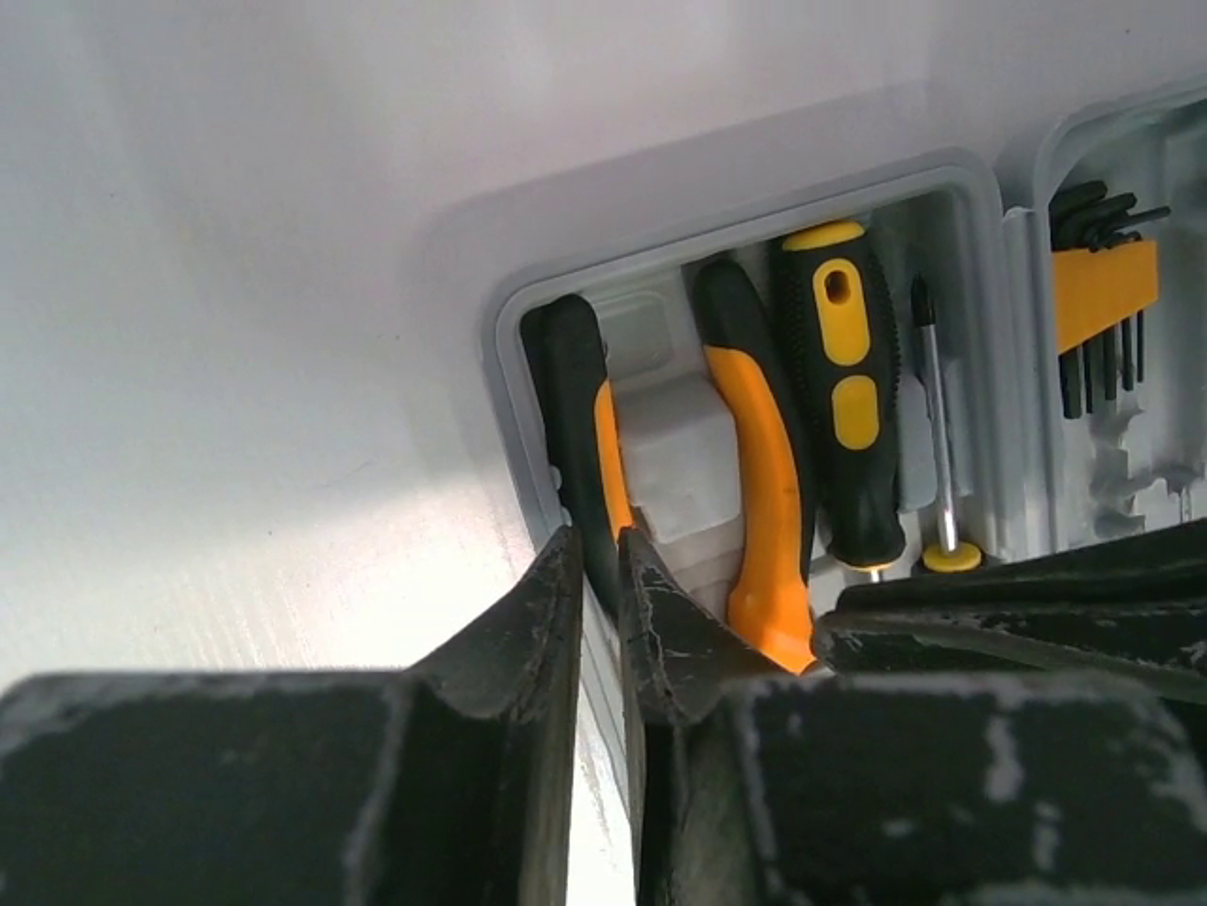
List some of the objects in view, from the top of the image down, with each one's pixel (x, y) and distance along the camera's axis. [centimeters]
black and yellow screwdriver: [836, 333], 15.9 cm
gray plastic toolbox: [1032, 482], 19.0 cm
orange and black pliers: [768, 604], 18.0 cm

